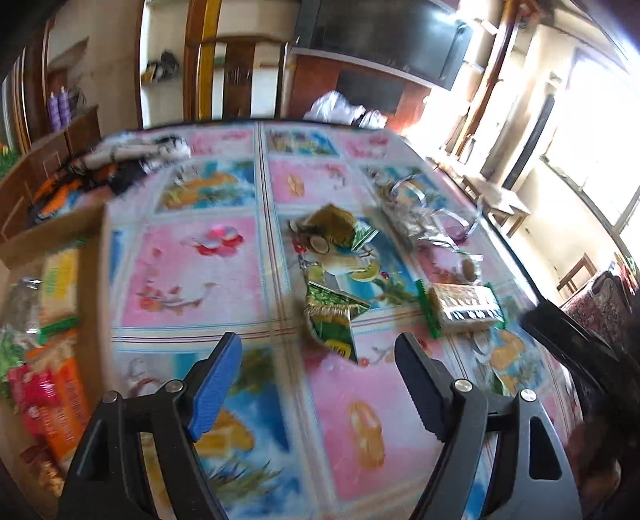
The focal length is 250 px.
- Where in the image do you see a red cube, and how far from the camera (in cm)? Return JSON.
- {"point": null, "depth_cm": null}
- distance from camera to the spot at pixel (117, 295), in cm? Round it. Return JSON.
- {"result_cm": 17}
- From where the camera stands, is the spot at pixel (234, 156) or the spot at pixel (286, 304) closer? Return JSON.
- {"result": "spot at pixel (286, 304)"}
- distance from camera to the green packet located at (331, 320), in cm? Round it. Return JSON.
- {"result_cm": 17}
